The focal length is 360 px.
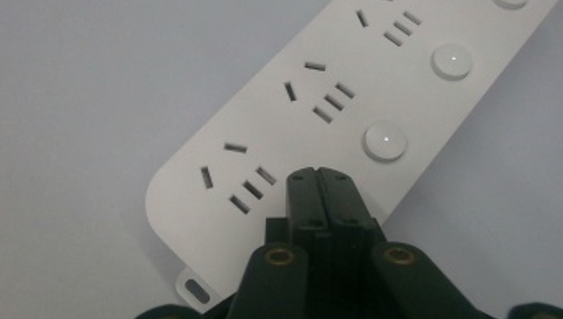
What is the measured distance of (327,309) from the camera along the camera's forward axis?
0.074 meters

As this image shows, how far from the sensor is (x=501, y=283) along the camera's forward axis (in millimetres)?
140

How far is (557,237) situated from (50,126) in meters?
0.219

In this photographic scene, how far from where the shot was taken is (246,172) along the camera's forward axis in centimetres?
11.8

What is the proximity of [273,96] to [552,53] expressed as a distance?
5.68 inches

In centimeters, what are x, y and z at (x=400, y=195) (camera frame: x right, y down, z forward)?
(3.9, 1.2, 11.7)

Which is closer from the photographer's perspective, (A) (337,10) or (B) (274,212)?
(B) (274,212)

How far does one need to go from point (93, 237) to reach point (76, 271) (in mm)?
14

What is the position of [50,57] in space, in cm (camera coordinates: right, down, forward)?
(-10.7, -4.7, 16.6)

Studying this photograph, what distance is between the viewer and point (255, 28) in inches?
6.86

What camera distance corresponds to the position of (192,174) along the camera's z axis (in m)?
0.117

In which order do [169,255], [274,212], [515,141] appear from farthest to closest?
[515,141] > [169,255] > [274,212]

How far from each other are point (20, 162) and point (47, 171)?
0.040 ft

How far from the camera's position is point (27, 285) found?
0.437 ft

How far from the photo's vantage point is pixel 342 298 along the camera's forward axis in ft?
0.243

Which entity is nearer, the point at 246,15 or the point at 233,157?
the point at 233,157

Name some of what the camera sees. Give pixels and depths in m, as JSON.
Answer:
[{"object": "power strip", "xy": [316, 83], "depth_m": 0.130}]

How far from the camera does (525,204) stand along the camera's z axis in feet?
0.496
